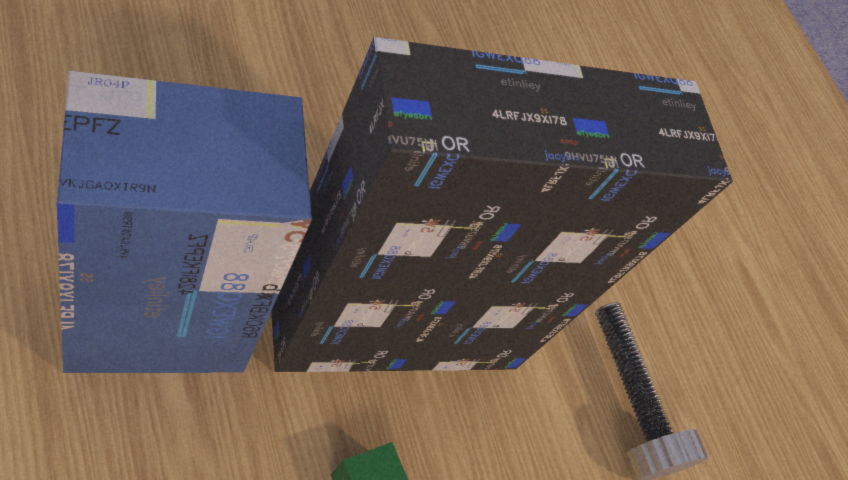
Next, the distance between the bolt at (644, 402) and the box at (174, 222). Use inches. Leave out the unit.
13.5
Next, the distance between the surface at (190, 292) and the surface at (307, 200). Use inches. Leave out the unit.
3.4
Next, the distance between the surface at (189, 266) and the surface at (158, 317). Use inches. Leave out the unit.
2.2
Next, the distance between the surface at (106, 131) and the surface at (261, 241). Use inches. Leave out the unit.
3.1
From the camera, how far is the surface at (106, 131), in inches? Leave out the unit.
13.5
